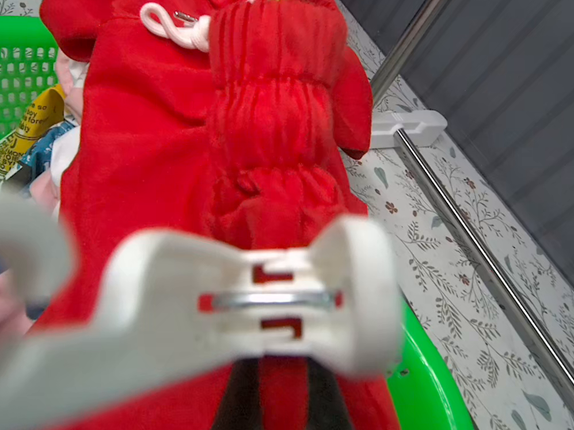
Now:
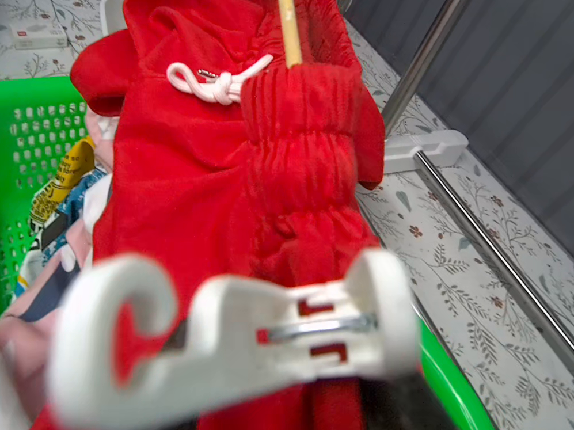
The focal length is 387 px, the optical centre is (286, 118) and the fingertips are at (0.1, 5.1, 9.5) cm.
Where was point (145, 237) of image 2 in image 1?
[113, 193]
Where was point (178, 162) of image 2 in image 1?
[153, 113]
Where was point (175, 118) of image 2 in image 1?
[150, 64]
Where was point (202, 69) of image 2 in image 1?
[179, 12]
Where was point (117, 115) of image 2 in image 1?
[87, 60]
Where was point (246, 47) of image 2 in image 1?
out of view
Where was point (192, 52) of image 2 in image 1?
out of view
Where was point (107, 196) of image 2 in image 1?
[76, 148]
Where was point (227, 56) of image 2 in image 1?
[207, 1]
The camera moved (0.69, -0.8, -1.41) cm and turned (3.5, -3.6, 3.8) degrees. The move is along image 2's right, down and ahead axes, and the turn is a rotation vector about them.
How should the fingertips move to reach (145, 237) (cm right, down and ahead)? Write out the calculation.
Match in image 1: (113, 193)
Lens distortion: small, but non-square pixels can throw off triangulation
Depth by eye ≈ 15.3 cm
Right of the camera ≈ -5.6 cm
Down from the camera ≈ 4.4 cm
From the fingertips = (right, down, depth) - fingertips = (-5.6, 4.4, 15.3) - (0.1, 5.1, 9.5) = (-5.7, -0.7, 5.8) cm
Is that point where the fingertips would close? no
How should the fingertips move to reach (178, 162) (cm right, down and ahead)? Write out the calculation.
Match in image 1: (153, 113)
Lens distortion: small, but non-square pixels can throw off triangulation
Depth by eye ≈ 17.4 cm
Right of the camera ≈ -4.9 cm
Down from the camera ≈ 1.8 cm
From the fingertips = (right, down, depth) - fingertips = (-4.9, 1.8, 17.4) - (0.1, 5.1, 9.5) = (-5.0, -3.3, 7.9) cm
Is that point where the fingertips would close? no
